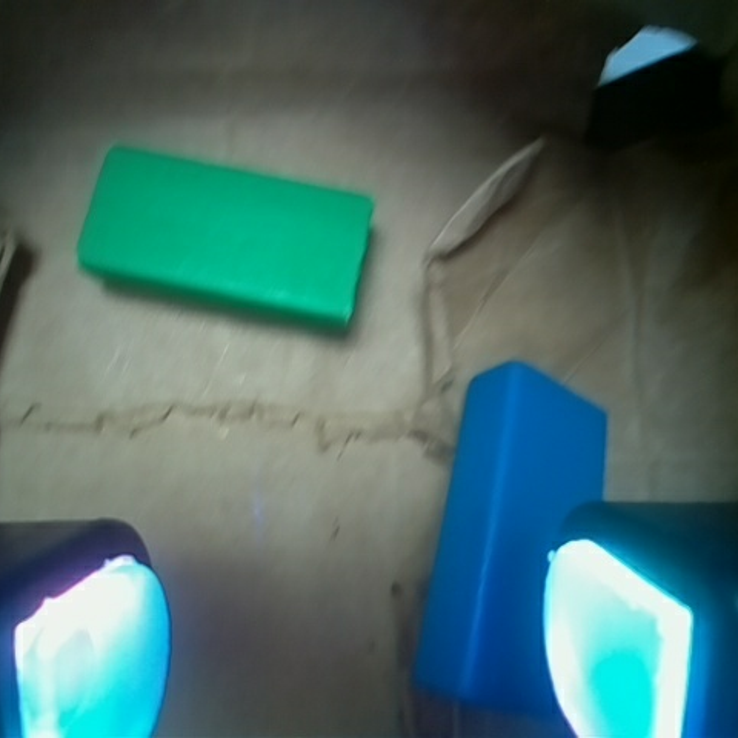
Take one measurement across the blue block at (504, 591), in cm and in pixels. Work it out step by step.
True span ≈ 6.3 cm
Endpoints: (482, 708), (547, 378)
Span in the image = √((547 - 482)² + (708 - 378)²) = 336 px
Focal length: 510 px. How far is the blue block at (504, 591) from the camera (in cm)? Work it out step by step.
Distance from the camera = focal length · true span / span in the image = 510 · 6.3 / 336 = 9.6 cm
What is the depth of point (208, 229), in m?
0.111
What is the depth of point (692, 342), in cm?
12.2
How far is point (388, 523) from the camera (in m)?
0.117
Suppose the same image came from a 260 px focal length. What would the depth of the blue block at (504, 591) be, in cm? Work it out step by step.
Distance from the camera = focal length · true span / span in the image = 260 · 6.3 / 336 = 4.9 cm
